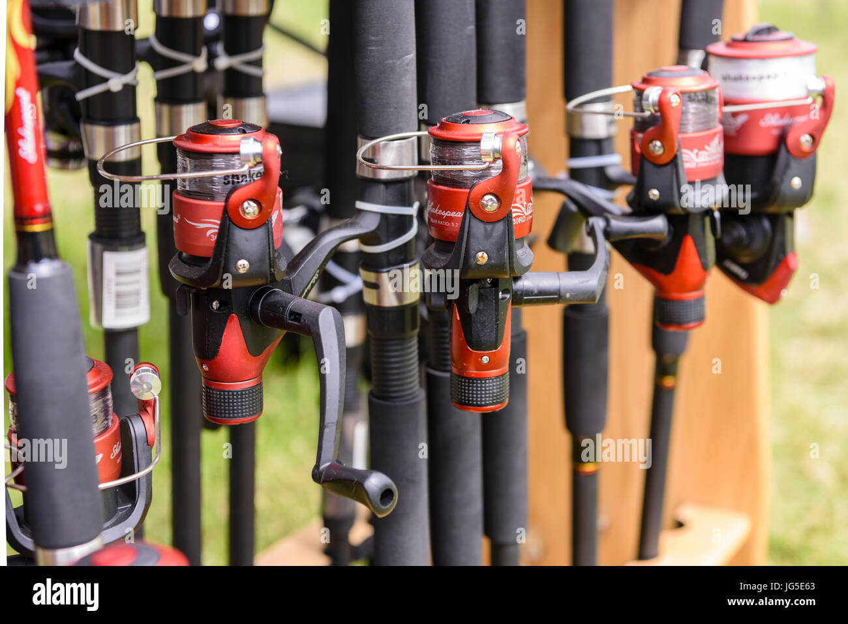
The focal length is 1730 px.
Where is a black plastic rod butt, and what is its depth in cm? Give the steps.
Location: (54, 404)
Opposite edges: (39, 262), (70, 547)
Size in the image = √((70 − 39)² + (547 − 262)²) = 287 px
Actual size ≈ 10.6 cm
Depth = focal length × actual size ÷ size in the image = 1730 × 10.6 ÷ 287 = 63.9 cm
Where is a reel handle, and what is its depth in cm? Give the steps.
Location: (330, 393)
Opposite edges: (277, 288), (378, 516)
Size in the image = √((378 − 277)² + (516 − 288)²) = 249 px
Actual size ≈ 10.5 cm
Depth = focal length × actual size ÷ size in the image = 1730 × 10.5 ÷ 249 = 73.0 cm
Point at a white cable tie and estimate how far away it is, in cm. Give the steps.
Location: (391, 211)
Opposite edges: (359, 244), (417, 208)
Size in the image = √((417 − 359)² + (244 − 208)²) = 68 px
Actual size ≈ 3.2 cm
Depth = focal length × actual size ÷ size in the image = 1730 × 3.2 ÷ 68 = 81.4 cm
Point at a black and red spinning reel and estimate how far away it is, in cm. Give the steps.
Location: (254, 285)
Opposite edges: (192, 126), (376, 513)
Size in the image = √((376 − 192)² + (513 − 126)²) = 429 px
Actual size ≈ 18.2 cm
Depth = focal length × actual size ÷ size in the image = 1730 × 18.2 ÷ 429 = 73.4 cm
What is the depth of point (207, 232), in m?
0.74
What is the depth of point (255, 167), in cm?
73.3
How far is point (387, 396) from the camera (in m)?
0.85
